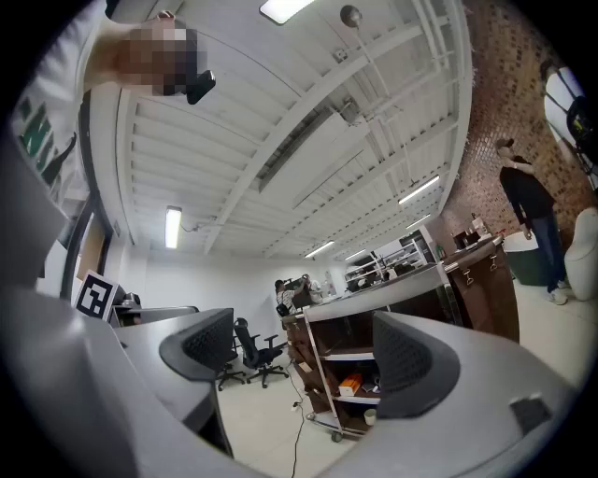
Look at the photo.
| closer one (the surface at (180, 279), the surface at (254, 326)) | surface at (180, 279) |
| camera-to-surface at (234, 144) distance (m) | 1.4 |
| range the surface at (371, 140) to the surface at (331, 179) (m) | 1.0 |
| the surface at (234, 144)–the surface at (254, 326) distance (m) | 3.9 |
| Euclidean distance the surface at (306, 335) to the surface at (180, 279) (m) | 3.4 |
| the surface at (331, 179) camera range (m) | 2.5 |
